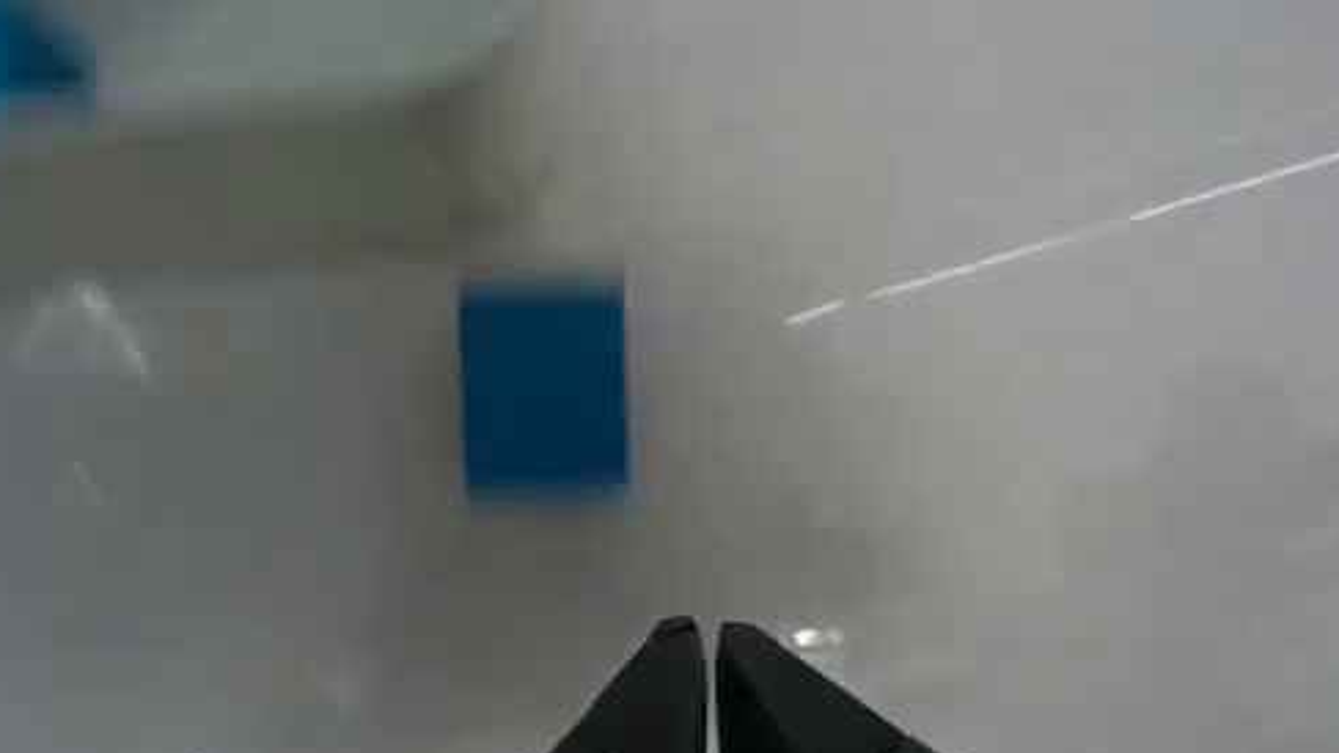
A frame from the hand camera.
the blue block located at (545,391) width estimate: 1.1 inches
